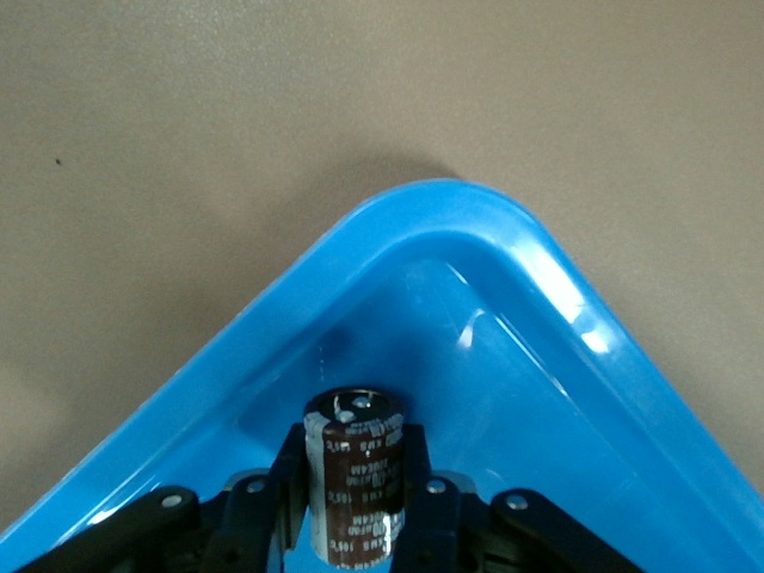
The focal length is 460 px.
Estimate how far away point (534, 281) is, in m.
0.120
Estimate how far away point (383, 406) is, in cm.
13.5
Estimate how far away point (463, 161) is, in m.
0.143
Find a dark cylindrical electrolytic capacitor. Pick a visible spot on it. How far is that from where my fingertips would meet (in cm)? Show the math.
Where the fingertips would meet: pixel (356, 466), depth ≈ 16.4 cm
Dark cylindrical electrolytic capacitor: pixel (353, 424), depth ≈ 12.4 cm
Forward = object depth − fingertip depth = 12.4 − 16.4 = -4.0 cm
Right of the fingertips ≈ 0.2 cm
Down from the fingertips ≈ -2.7 cm
Total distance = √(forward² + right² + down²) = √((-4.0)² + 0.2² + (-2.7)²) = 4.8 cm
